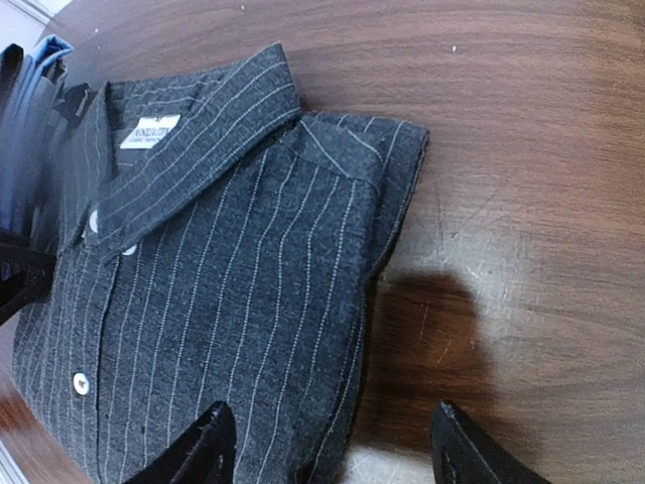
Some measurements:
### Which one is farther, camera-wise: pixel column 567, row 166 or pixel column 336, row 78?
Pixel column 336, row 78

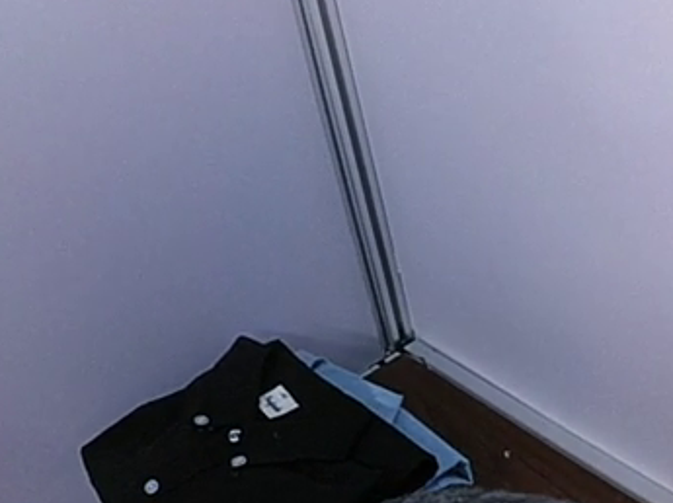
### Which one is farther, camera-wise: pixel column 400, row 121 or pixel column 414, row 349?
Pixel column 414, row 349

